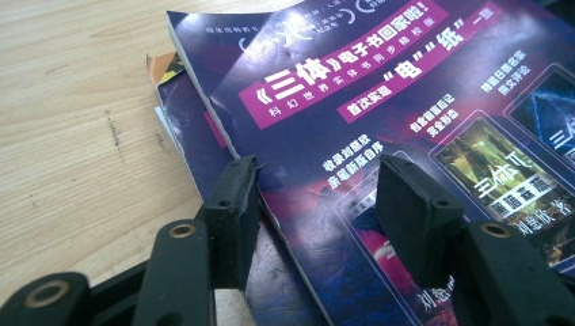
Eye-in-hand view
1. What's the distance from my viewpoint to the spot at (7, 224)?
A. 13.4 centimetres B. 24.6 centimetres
A
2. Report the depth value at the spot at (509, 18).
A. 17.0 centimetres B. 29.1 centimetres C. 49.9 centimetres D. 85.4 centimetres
A
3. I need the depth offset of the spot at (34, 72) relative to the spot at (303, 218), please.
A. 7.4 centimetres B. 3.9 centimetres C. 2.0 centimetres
A
